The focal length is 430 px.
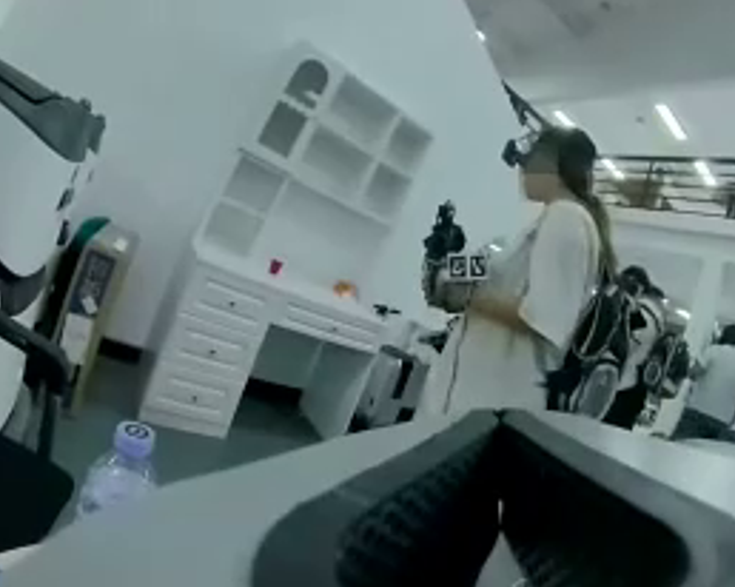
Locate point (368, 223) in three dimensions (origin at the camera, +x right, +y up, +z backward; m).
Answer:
(0.001, 0.402, -2.510)

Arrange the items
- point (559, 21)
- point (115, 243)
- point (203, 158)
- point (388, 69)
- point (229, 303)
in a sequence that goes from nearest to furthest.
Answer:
point (115, 243)
point (229, 303)
point (203, 158)
point (388, 69)
point (559, 21)

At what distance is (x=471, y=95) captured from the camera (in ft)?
8.84

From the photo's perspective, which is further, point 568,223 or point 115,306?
point 115,306

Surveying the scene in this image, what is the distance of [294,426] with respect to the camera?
96.66 inches

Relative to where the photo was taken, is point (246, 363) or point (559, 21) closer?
point (246, 363)

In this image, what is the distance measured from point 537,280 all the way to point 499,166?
91.62 inches

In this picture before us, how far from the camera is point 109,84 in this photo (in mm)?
1840

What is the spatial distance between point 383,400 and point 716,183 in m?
5.20

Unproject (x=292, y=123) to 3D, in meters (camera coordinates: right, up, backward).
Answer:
(-0.410, 0.839, -2.108)

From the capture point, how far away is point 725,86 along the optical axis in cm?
410.3

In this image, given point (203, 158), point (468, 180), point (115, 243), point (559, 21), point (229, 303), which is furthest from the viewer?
point (559, 21)

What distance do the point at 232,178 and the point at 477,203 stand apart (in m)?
1.69

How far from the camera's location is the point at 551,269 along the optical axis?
0.92 meters

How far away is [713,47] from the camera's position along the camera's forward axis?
3958 millimetres

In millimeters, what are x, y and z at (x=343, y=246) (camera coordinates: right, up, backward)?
(-142, 265, -2495)

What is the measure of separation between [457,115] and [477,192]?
1.892 feet

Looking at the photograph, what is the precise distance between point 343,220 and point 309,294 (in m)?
0.55

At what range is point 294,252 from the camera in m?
2.36

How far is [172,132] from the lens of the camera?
2027 millimetres

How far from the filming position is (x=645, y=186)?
4.88 meters

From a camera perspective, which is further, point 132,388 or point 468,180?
point 468,180

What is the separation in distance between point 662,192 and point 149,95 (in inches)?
232.99
